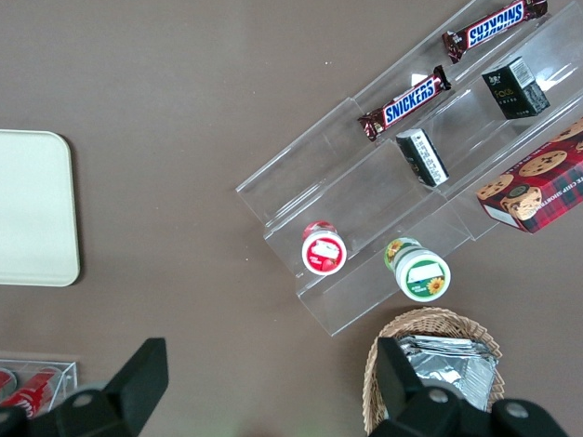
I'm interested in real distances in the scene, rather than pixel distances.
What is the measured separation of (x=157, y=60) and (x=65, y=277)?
38.6cm

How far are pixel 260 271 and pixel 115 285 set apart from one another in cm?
25.0

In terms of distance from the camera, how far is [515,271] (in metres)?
0.628

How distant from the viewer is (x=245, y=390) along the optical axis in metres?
0.674

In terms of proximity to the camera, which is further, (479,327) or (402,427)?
(479,327)

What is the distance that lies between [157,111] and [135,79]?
56 mm

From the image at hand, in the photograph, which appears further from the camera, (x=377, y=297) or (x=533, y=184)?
(x=377, y=297)

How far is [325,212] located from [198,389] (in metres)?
0.395

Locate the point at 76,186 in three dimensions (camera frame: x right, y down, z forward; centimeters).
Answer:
(-34.5, -5.2, 60.3)

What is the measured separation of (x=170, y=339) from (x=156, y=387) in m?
0.568

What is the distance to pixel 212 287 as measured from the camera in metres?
0.636

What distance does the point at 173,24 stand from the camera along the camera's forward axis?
0.548 m

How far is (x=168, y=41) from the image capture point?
0.554 m

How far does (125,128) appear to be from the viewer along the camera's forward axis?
22.93 inches

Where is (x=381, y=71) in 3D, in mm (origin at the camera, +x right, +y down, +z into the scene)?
(137, -225, 558)

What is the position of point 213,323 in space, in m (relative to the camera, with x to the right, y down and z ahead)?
(-0.136, 0.183, 0.650)

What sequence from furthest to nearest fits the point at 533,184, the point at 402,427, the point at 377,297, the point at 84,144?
the point at 84,144, the point at 377,297, the point at 533,184, the point at 402,427

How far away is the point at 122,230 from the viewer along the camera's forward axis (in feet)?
2.027

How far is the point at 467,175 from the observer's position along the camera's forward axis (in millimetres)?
534

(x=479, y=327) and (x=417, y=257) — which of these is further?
(x=479, y=327)

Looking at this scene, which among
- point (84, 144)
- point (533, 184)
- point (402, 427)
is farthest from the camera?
point (84, 144)

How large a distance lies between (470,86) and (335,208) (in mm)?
275

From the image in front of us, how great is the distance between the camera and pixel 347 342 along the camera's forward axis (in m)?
0.654
